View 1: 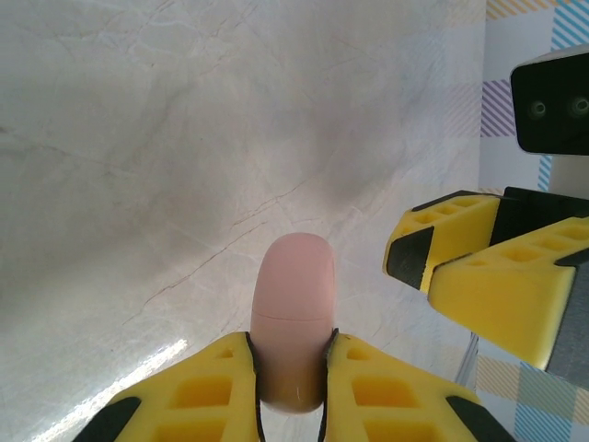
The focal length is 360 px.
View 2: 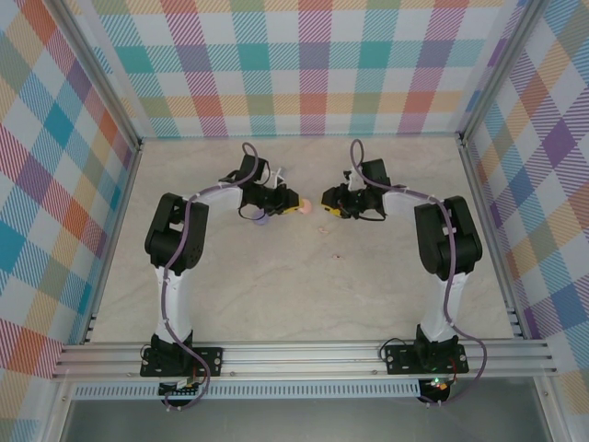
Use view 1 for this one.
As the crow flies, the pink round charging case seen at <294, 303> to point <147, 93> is 8 cm.
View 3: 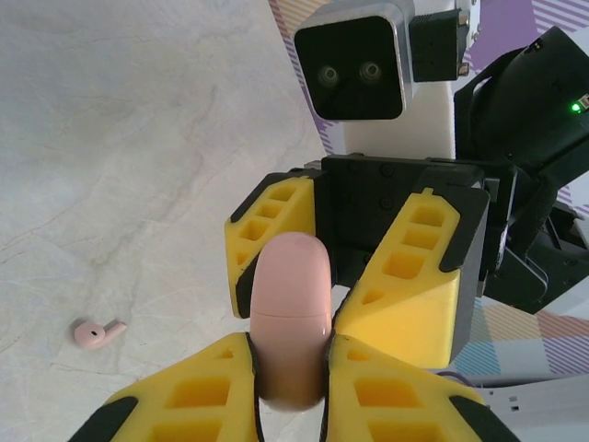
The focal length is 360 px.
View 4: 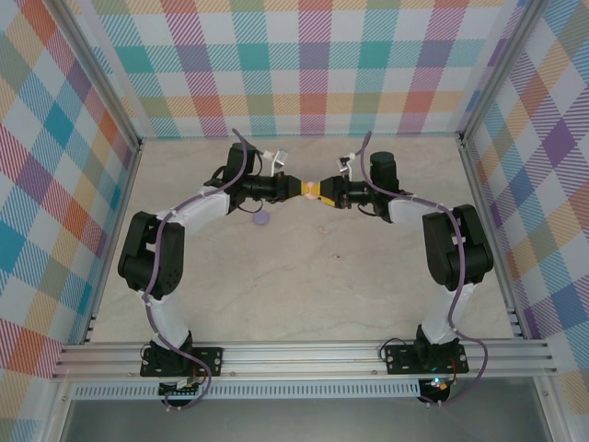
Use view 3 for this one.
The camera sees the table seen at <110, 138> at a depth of 27 cm.
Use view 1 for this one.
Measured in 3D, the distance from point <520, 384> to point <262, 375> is 82 cm.
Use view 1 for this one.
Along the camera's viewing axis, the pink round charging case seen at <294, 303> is 8 cm out.
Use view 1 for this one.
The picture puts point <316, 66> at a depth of 19 cm.
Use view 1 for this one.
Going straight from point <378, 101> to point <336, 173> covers 7 cm.
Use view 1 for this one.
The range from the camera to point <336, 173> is 21 cm.
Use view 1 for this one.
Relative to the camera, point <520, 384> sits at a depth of 70 cm.
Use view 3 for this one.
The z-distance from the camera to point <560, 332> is 68 cm.
